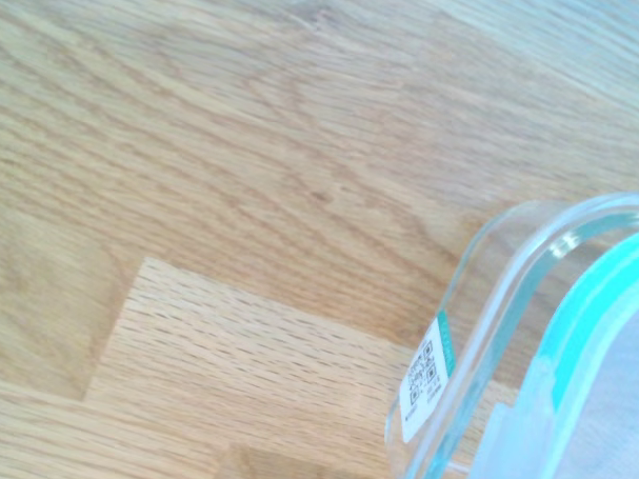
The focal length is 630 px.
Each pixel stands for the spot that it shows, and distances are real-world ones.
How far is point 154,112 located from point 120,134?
1.1 centimetres

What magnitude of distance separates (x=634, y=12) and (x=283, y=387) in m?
0.17

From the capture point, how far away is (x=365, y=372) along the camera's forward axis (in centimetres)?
21.6

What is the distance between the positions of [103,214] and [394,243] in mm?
89

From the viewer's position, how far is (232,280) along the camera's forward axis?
19.5cm

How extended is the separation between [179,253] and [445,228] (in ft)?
0.28

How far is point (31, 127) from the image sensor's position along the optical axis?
6.70 inches

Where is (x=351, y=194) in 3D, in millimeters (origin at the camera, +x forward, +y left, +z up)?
(196, -10, 14)

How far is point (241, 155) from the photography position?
0.607 ft

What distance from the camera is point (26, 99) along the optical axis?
0.551 feet

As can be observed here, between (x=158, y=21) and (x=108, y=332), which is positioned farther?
(x=108, y=332)

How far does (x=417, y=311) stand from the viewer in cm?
21.4

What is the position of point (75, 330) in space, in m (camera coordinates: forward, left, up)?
(0.188, 0.072, -0.027)

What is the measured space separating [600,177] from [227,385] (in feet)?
0.47

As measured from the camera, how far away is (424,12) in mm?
186

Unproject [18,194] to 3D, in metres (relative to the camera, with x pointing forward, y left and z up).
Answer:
(0.174, 0.082, 0.012)

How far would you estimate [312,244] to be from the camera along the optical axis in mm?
198

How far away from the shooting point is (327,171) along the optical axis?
0.632ft

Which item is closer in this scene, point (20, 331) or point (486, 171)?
point (20, 331)

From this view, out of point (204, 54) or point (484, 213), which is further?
point (484, 213)

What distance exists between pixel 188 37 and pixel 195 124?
2.3cm
